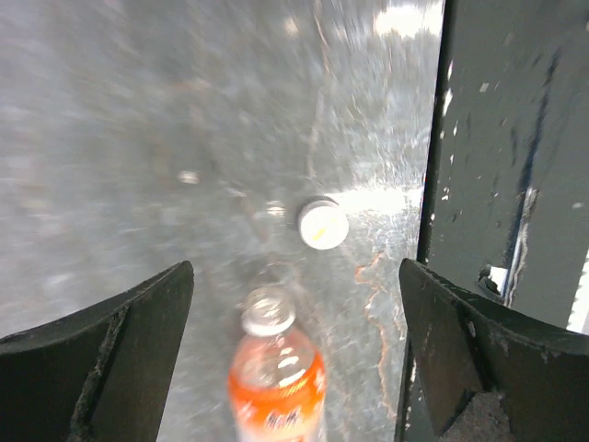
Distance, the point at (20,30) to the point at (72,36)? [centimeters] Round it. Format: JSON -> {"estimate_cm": 3}
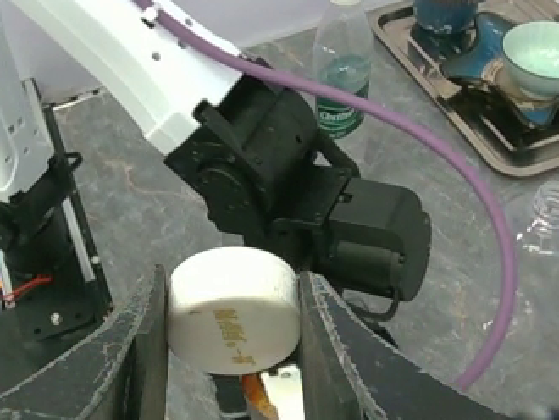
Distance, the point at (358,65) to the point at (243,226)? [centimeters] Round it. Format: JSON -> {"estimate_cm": 30}
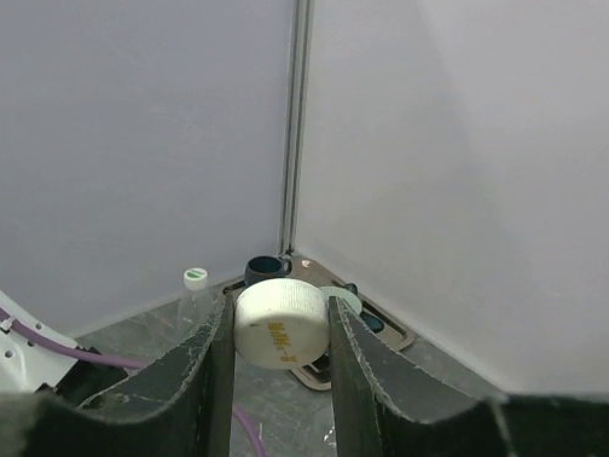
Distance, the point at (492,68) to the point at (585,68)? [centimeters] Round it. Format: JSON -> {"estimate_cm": 13}
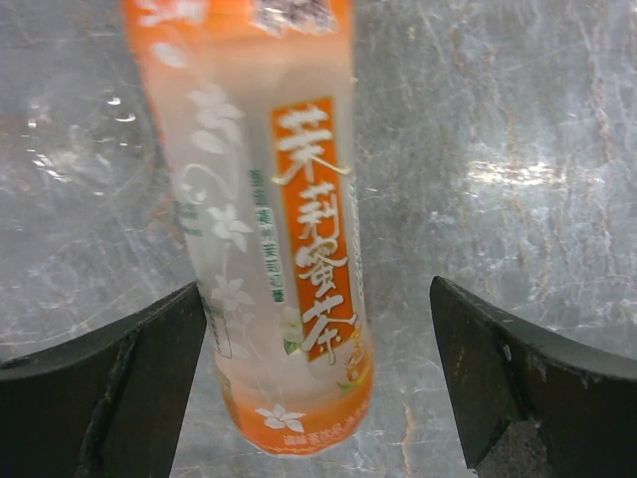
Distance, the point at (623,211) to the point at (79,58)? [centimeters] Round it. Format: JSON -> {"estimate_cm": 23}
